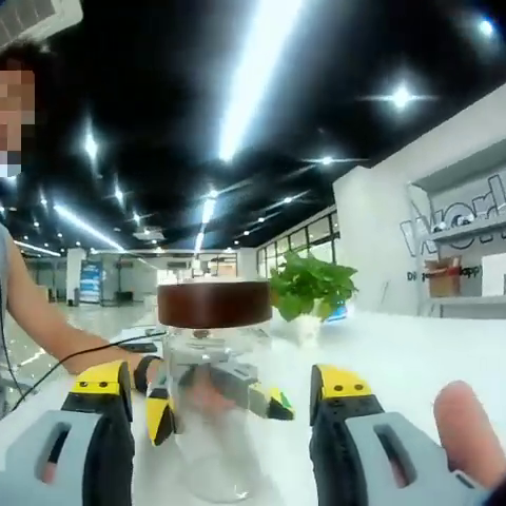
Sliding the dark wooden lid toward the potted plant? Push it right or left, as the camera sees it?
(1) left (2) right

2

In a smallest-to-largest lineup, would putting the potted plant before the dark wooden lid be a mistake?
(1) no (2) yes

2

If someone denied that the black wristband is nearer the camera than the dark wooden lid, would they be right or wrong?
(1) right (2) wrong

1

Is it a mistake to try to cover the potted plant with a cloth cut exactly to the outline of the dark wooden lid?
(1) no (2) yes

2

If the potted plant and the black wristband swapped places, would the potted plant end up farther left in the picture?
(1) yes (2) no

1

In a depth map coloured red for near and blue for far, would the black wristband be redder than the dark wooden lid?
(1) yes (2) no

2

